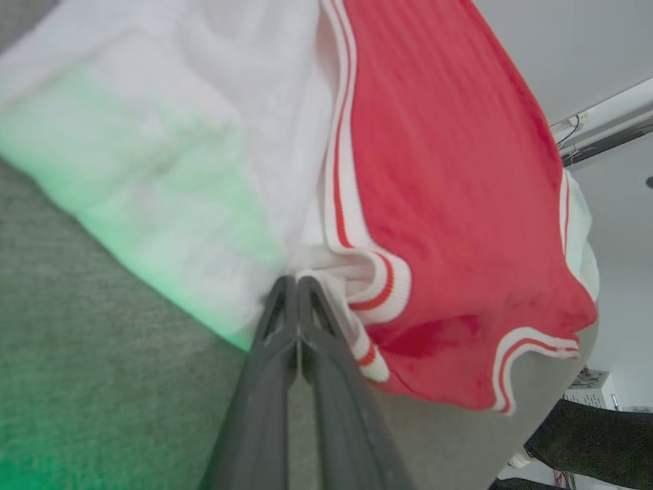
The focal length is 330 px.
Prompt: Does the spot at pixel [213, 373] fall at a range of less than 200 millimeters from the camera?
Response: Yes.

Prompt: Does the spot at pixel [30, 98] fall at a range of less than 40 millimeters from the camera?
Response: No.

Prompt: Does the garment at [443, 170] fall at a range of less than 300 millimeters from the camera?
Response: Yes.

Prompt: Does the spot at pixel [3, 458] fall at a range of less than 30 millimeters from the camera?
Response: No.

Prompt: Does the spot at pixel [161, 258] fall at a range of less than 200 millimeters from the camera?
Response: Yes.

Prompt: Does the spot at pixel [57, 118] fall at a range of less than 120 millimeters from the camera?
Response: Yes.

